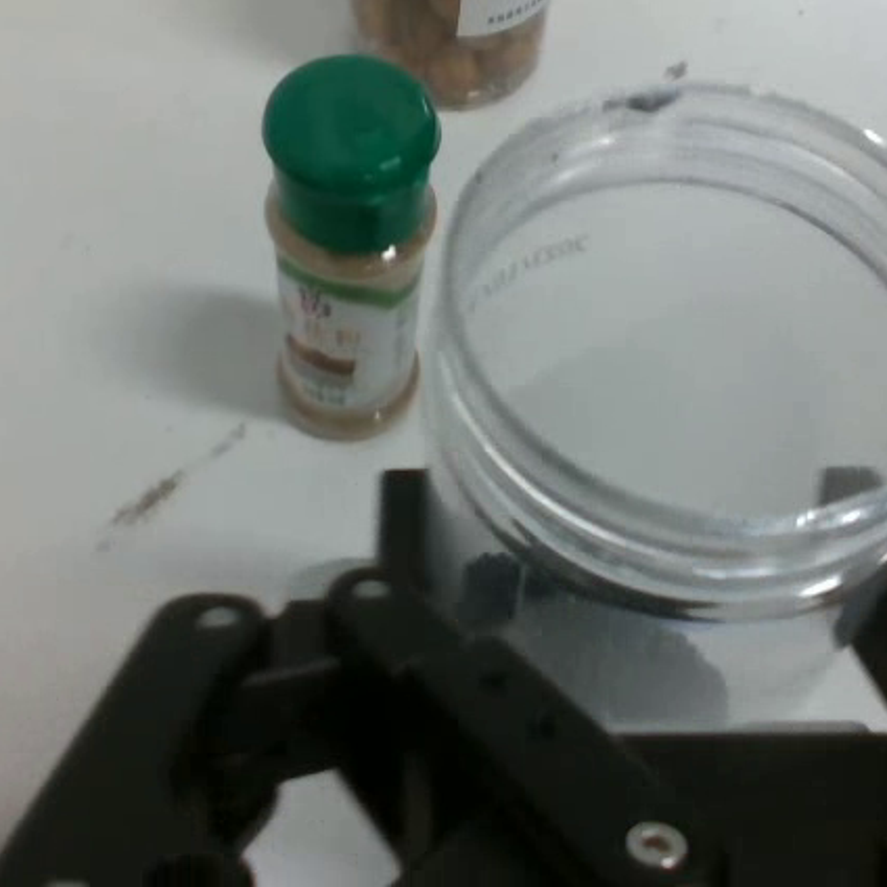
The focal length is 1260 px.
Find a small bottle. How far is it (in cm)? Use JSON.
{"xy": [348, 124], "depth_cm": 25.3}
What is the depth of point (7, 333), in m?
0.344
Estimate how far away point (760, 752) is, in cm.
11.6
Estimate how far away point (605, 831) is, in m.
0.094
